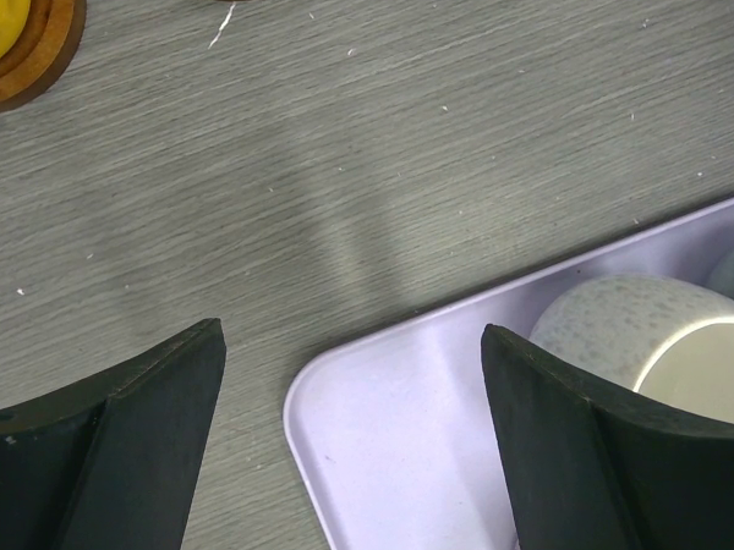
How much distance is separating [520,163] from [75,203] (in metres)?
0.221

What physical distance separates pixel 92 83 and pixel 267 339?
0.146 meters

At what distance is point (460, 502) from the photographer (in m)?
0.262

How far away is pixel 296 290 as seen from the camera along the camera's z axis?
24.0cm

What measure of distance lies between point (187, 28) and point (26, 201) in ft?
0.363

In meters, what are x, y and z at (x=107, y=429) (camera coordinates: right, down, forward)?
(-0.044, 0.026, 0.079)

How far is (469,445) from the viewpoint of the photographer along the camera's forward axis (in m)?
0.259

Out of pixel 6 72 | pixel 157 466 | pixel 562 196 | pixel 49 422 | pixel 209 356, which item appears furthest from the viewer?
pixel 562 196

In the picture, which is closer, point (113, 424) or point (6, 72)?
point (113, 424)

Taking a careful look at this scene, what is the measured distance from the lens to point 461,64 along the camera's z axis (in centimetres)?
24.0

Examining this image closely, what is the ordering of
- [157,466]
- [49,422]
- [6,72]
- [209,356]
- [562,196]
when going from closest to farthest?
[49,422], [157,466], [209,356], [6,72], [562,196]

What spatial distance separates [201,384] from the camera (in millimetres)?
126

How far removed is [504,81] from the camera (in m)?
0.244

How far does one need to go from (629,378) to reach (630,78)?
0.550 feet

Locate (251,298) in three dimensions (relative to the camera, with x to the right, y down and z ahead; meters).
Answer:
(-0.057, 0.012, 0.237)

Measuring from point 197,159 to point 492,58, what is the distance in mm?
155

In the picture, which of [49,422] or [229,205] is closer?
[49,422]

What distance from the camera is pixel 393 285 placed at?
0.808 ft

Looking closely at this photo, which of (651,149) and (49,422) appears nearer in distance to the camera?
(49,422)

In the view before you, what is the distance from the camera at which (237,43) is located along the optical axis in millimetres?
225

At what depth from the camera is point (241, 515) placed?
0.810ft

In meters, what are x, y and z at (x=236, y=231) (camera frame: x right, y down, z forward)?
(-0.064, -0.021, 0.233)

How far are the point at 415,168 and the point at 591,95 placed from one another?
102mm
